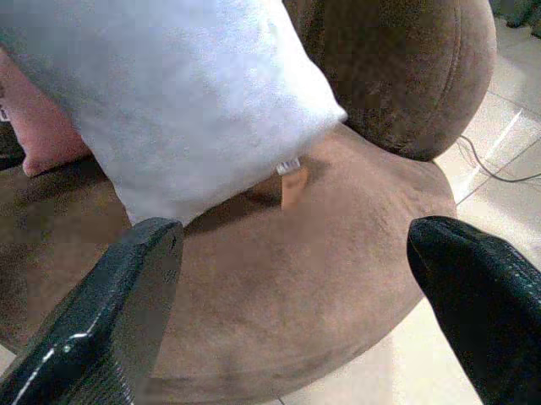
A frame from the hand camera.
The surface at (243, 37) and the surface at (238, 173) sit about 12 cm from each other.
Of the two, the surface at (448, 230) and the surface at (234, 386), the farther is the surface at (234, 386).
Of the surface at (115, 298) and the surface at (142, 126), the one farther from the camera is the surface at (142, 126).
Of the surface at (243, 37) and the surface at (238, 173), nearest the camera position is the surface at (243, 37).
The surface at (123, 298) lies at roughly 6 cm from the camera.
